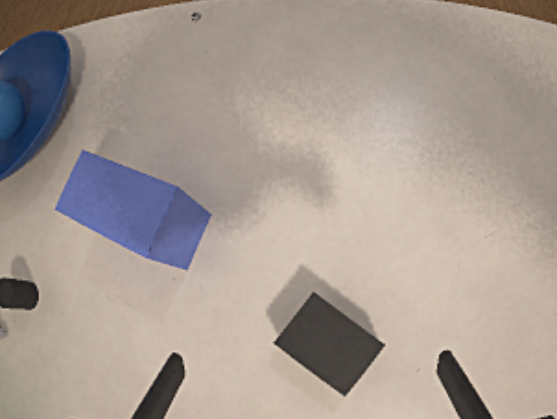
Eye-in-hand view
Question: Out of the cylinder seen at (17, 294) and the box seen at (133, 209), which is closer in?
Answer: box

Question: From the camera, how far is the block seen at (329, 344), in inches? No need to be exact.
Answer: 8

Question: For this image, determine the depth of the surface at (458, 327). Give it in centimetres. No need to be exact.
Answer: 23

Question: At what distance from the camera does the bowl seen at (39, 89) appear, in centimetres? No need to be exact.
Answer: 34

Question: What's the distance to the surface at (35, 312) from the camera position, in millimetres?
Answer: 277

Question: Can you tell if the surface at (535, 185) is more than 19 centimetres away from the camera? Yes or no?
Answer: yes

